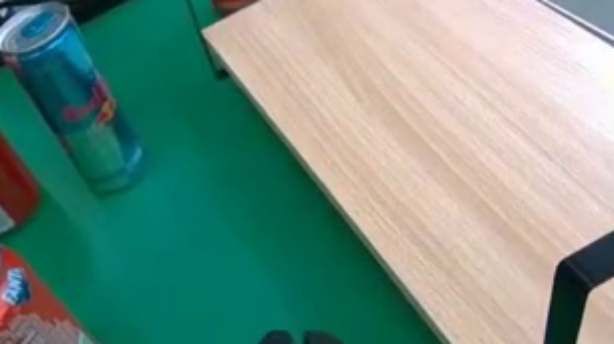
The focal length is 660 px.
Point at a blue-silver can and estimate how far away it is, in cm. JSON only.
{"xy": [41, 47], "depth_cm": 40.3}
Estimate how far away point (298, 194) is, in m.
0.452
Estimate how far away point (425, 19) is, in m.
0.456
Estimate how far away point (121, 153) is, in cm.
48.4
